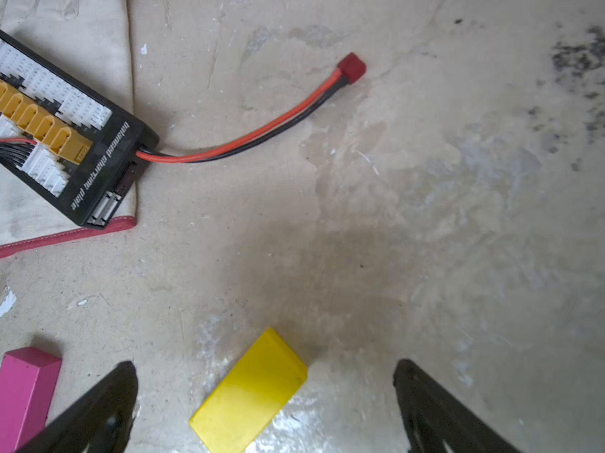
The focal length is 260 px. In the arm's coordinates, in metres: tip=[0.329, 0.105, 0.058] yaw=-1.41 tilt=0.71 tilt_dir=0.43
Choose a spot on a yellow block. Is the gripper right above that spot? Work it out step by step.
Yellow block: at (268, 375)
Where the gripper would land: (277, 353)
Offset right in the image ≈ -0.005 m
Offset up in the image ≈ -0.009 m
Image right, in the arm's axes = (cos(yaw), sin(yaw)) = (cos(-1.41), sin(-1.41)) = (0.160, -0.987)
Image up, in the arm's axes = (-sin(yaw), cos(yaw)) = (0.987, 0.160)
Move = offset right * image right + offset up * image up = -0.005 * (0.160, -0.987) + (-0.009) * (0.987, 0.160) = (-0.010, 0.003) m
New position = tip + move = (0.329, 0.105) + (-0.010, 0.003) = (0.319, 0.108) m
Length of the move = sqrt((-0.010)^2 + 0.003^2) = 0.010 m
Lined up (within 0.02 m)? 0.010 < 0.02, so yes
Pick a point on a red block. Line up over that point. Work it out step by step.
Red block: at (30, 368)
Where the gripper would land: (277, 353)
Offset right in the image ≈ -0.146 m
Offset up in the image ≈ -0.013 m
Image right, in the arm's axes = (cos(yaw), sin(yaw)) = (cos(-1.41), sin(-1.41)) = (0.160, -0.987)
Image up, in the arm's axes = (-sin(yaw), cos(yaw)) = (0.987, 0.160)
Move = offset right * image right + offset up * image up = -0.146 * (0.160, -0.987) + (-0.013) * (0.987, 0.160) = (-0.036, 0.142) m
New position = tip + move = (0.329, 0.105) + (-0.036, 0.142) = (0.293, 0.247) m
Length of the move = sqrt((-0.036)^2 + 0.142^2) = 0.146 m
Lined up before moving (within 0.02 m)? 0.146 >= 0.02, so no
